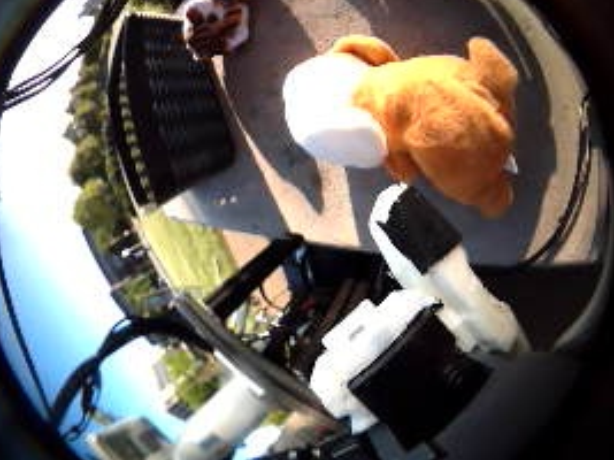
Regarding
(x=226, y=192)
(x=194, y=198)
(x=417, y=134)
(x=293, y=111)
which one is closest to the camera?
(x=417, y=134)

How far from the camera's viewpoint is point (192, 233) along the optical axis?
2179 mm

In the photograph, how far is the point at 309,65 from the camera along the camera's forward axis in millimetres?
90

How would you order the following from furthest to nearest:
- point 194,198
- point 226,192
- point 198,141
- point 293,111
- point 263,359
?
1. point 194,198
2. point 226,192
3. point 263,359
4. point 198,141
5. point 293,111

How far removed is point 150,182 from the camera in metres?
0.144

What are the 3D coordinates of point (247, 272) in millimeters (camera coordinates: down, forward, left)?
(99, 380, 135)

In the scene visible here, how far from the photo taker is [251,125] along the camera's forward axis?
0.210 metres

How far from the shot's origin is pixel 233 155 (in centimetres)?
25.1

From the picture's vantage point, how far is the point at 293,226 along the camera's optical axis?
27.8 cm

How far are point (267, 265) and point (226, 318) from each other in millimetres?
155

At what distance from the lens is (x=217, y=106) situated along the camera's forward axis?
0.680 ft

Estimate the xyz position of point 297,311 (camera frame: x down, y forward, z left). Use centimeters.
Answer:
(20.8, 42.1, 2.1)

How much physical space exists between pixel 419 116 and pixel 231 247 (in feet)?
5.937

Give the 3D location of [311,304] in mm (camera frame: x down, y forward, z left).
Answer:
(185, 414, -13)

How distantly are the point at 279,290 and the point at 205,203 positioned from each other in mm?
1340

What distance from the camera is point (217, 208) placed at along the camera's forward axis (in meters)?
0.377

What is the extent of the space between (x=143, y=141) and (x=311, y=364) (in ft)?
1.088

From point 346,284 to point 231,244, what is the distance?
5.145 feet

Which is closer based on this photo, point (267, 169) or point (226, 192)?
point (267, 169)

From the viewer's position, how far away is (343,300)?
276 millimetres

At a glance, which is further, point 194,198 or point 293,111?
point 194,198

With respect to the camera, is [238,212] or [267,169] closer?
[267,169]
